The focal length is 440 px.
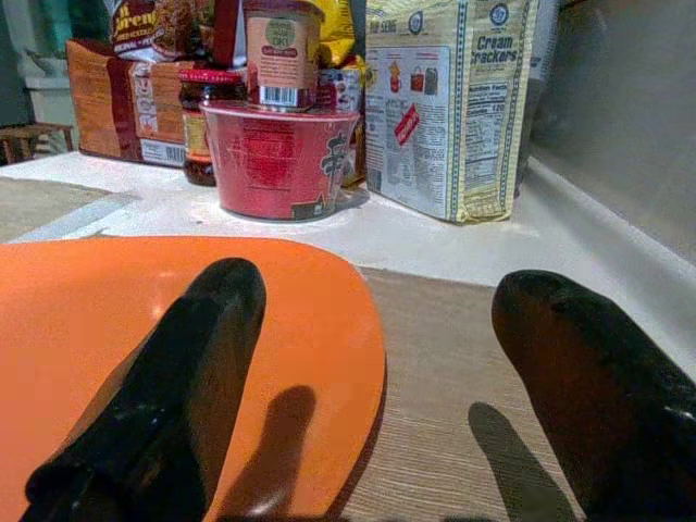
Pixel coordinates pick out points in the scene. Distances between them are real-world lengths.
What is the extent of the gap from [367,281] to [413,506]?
145mm

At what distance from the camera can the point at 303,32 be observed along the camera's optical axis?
336 millimetres

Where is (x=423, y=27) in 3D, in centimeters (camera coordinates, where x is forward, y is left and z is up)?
(33.2, -5.8, 17.5)

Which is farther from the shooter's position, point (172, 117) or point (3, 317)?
point (172, 117)

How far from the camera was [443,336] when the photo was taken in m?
0.206

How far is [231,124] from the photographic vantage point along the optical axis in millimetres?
322

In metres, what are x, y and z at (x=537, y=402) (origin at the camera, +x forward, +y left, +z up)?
(0.089, -0.039, -0.030)

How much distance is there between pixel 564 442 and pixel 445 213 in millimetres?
309

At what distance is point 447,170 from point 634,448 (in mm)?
318

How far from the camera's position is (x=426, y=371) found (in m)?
0.180

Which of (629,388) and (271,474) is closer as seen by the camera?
(629,388)

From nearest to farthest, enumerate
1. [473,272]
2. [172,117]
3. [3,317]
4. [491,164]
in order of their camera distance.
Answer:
[3,317] → [473,272] → [491,164] → [172,117]

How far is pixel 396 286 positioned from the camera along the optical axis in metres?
0.254

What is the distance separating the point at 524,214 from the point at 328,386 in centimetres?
32.1

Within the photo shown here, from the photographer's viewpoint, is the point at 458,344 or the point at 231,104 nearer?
the point at 458,344

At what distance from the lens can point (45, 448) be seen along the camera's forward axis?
0.413ft

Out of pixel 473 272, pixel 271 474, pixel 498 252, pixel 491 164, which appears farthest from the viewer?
pixel 491 164

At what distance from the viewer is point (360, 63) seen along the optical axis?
0.448m

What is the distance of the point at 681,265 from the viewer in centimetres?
23.5

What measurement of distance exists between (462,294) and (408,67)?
211mm

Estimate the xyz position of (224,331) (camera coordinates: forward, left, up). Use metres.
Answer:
(0.073, 0.021, -0.013)

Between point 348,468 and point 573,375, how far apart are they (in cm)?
7.3

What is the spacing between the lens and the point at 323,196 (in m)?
0.360
